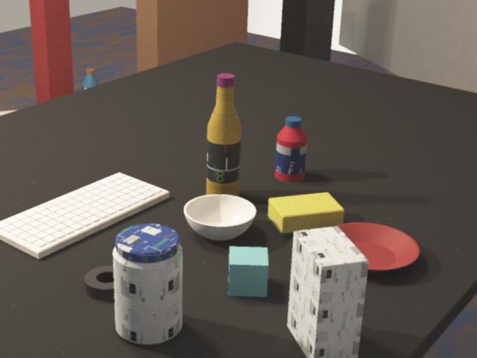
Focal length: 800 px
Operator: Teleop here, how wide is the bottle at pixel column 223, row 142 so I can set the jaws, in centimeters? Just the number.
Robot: 6
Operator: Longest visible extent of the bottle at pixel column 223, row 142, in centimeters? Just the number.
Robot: 22
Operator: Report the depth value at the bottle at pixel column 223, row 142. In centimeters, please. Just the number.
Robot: 140
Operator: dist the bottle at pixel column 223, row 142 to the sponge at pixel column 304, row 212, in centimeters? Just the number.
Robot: 19
